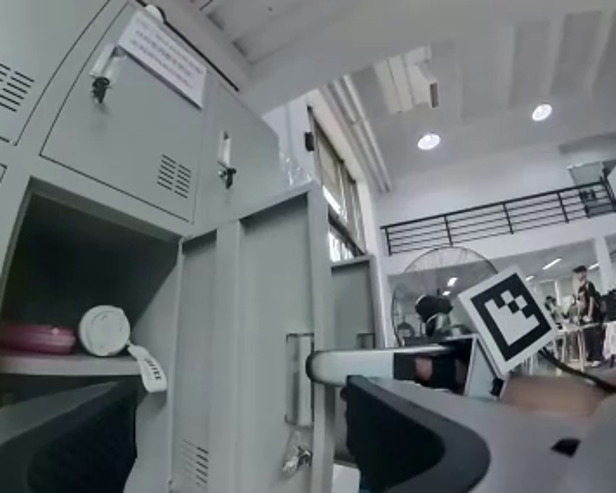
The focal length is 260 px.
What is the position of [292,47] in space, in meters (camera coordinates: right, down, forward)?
(-0.040, -1.248, 1.437)

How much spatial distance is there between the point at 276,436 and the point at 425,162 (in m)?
7.33

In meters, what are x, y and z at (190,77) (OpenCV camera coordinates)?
(-0.243, -0.382, 0.481)

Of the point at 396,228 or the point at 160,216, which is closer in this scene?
the point at 160,216

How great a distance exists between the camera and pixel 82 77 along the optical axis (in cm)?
25.3

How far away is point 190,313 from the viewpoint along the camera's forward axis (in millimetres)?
357

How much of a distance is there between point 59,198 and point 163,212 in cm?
15.9

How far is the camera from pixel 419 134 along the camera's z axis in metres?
5.80

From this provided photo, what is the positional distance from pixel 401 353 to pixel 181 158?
44.7cm

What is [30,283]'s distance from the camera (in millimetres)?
328

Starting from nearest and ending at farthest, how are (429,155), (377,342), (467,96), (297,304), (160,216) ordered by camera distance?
(297,304), (160,216), (377,342), (467,96), (429,155)

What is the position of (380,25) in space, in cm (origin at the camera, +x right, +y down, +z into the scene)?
(45.9, -119.0, 121.4)

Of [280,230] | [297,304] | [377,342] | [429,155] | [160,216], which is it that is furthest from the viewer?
[429,155]

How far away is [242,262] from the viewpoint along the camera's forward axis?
31.4 centimetres

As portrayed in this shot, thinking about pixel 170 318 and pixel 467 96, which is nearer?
pixel 170 318

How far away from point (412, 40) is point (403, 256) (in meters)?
5.51

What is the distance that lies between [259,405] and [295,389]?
0.170 feet

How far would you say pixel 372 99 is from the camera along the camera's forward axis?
4.91 metres

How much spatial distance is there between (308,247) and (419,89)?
581.6 cm

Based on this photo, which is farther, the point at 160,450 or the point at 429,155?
the point at 429,155

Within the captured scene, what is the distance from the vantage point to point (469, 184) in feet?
20.26

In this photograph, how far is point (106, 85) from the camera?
262 mm

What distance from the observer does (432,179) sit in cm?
654.5
